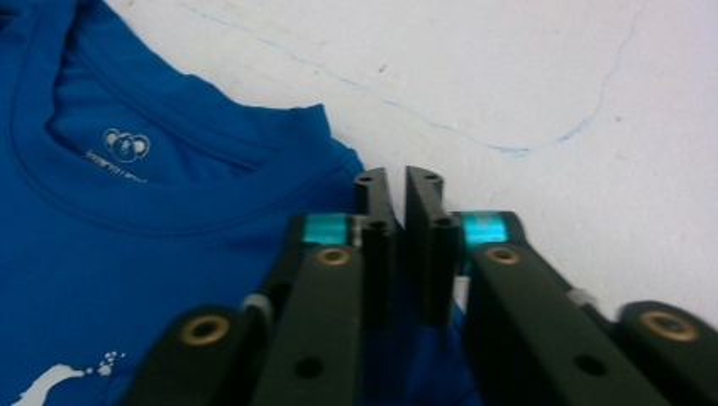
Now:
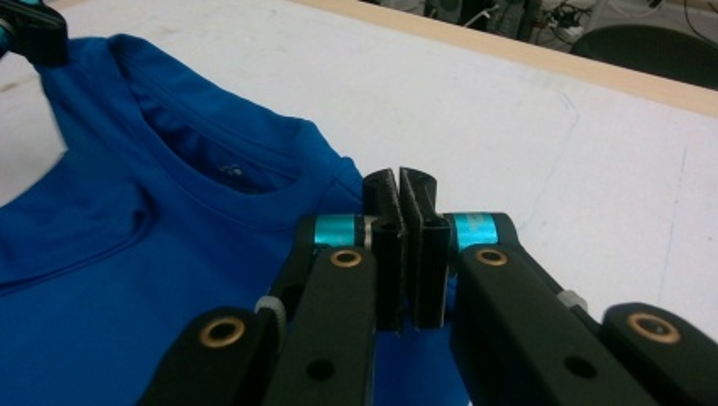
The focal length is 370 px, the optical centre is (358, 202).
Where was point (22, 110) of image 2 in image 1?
out of view
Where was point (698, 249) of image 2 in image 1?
out of view
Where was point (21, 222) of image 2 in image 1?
out of view
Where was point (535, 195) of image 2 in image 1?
[603, 76]
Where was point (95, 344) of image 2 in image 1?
out of view
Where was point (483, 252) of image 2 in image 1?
on the gripper
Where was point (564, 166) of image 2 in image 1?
[652, 28]
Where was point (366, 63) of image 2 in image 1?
out of view
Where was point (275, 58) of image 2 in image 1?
out of view
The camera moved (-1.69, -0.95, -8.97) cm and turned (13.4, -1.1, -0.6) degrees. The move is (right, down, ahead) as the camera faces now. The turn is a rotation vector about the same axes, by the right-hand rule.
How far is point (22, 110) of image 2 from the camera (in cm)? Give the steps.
Same point in image 1: out of view, so can't triangulate
Depth by eye ≈ 32.4 cm
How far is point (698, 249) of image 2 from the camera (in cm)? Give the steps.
Same point in image 1: out of view, so can't triangulate
Depth by eye ≈ 20.3 cm
